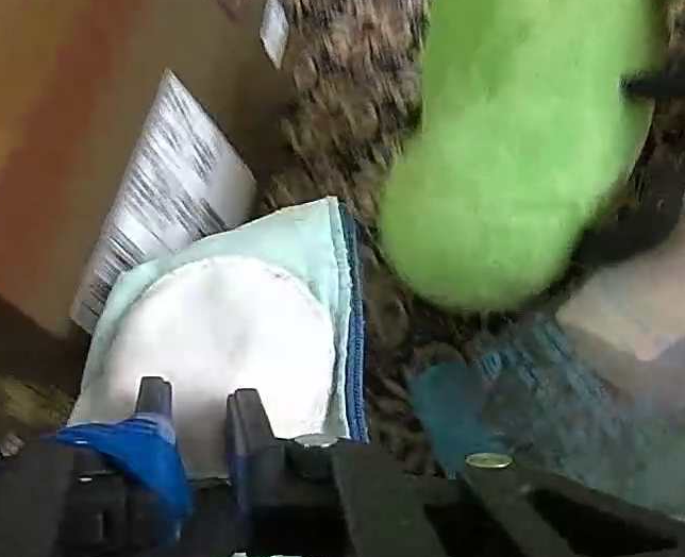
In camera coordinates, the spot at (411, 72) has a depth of 31.5 centimetres.
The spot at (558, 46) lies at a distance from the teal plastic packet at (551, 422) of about 9.6 centimetres.
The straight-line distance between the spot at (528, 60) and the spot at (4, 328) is 16.0 centimetres.
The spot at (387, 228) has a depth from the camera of 20.9 centimetres.
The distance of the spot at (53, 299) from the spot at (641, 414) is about 15.6 centimetres.
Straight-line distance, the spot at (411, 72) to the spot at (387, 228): 12.8 centimetres.
